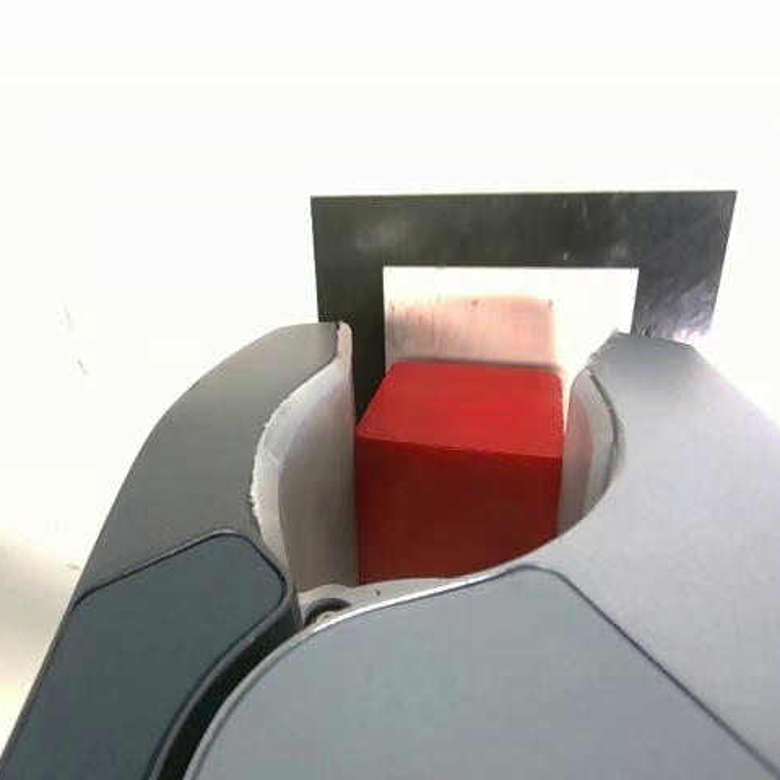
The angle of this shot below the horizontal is 64 deg.
